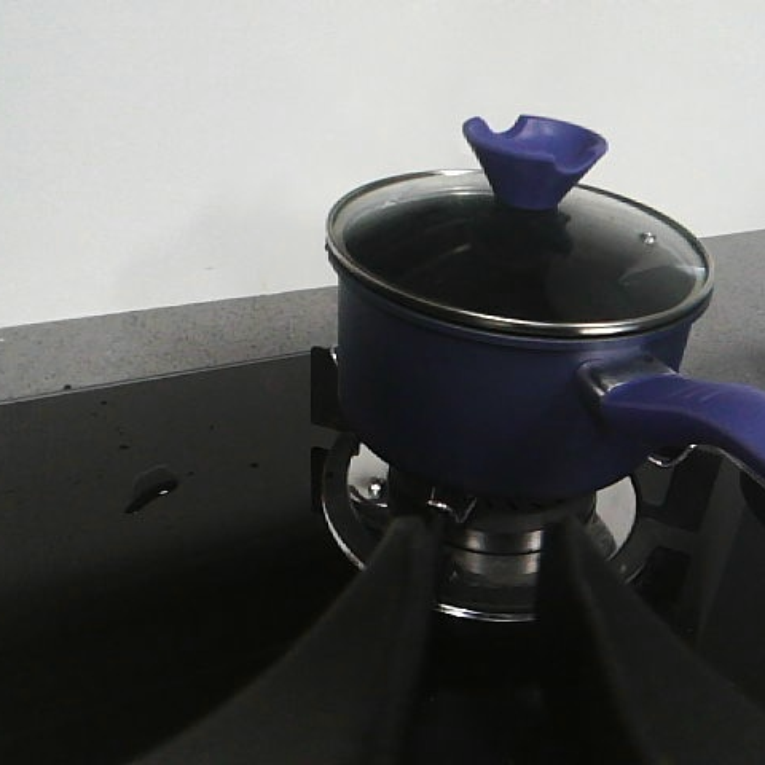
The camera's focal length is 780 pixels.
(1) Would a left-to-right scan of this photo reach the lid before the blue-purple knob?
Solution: yes
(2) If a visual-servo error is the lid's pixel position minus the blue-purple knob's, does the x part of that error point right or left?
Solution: left
